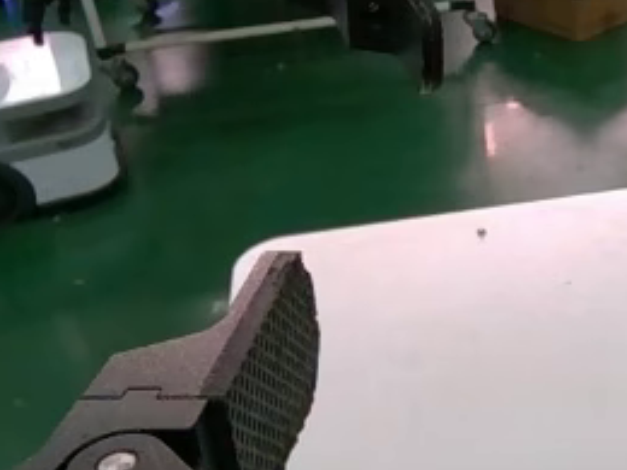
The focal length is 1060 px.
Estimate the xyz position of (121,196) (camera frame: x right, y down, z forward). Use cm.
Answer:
(-42.1, -9.0, 260.6)

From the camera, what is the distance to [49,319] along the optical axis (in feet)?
7.230

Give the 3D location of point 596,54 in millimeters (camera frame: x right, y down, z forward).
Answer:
(782, -507, 2848)

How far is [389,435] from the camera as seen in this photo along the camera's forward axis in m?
0.809

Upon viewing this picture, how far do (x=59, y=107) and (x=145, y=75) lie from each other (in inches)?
28.33

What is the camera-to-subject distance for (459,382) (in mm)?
845

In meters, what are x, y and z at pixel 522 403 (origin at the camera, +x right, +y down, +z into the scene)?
(0.161, 0.132, 0.809)

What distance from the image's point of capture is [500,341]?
34.53 inches

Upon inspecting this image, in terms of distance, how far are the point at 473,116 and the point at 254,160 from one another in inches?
21.51

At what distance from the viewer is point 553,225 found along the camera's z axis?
100.6cm

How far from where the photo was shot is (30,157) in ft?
8.323

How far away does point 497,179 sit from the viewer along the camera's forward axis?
236.1 cm

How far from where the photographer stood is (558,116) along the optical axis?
2.569 metres

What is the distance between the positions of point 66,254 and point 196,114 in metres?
0.654

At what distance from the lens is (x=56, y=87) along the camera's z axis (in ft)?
8.093

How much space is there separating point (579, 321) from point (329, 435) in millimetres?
231

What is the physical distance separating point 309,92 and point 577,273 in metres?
2.069
